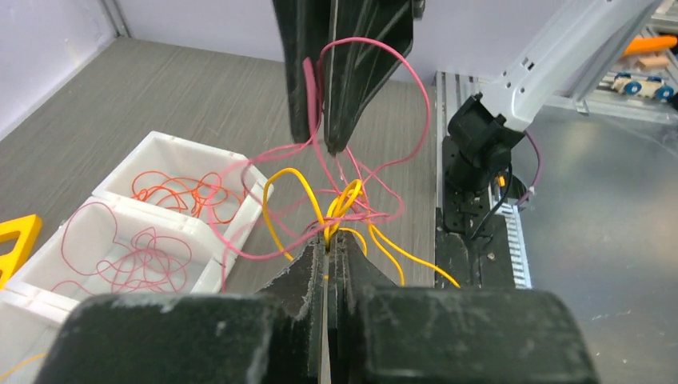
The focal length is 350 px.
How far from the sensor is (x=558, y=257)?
488mm

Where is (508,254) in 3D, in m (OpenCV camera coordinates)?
(0.238, 0.087, 0.483)

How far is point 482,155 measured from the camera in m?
0.455

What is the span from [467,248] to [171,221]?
1.274 feet

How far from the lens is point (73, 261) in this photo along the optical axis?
0.395 m

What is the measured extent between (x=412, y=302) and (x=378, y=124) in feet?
2.043

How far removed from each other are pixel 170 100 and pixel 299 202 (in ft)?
1.109

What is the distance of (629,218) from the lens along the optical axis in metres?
0.539

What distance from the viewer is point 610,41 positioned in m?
0.625

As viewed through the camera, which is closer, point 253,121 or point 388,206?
point 388,206

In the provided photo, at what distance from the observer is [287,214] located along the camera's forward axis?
50.5cm

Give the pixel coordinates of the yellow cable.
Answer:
[297, 173]

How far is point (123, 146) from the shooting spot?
564mm

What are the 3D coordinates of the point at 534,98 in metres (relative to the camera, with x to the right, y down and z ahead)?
(0.230, -0.111, 0.403)

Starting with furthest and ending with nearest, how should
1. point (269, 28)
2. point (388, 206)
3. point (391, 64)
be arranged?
1. point (269, 28)
2. point (388, 206)
3. point (391, 64)

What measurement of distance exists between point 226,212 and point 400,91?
0.425 m

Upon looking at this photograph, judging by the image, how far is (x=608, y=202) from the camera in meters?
0.558

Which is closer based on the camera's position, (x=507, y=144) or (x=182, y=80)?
(x=507, y=144)
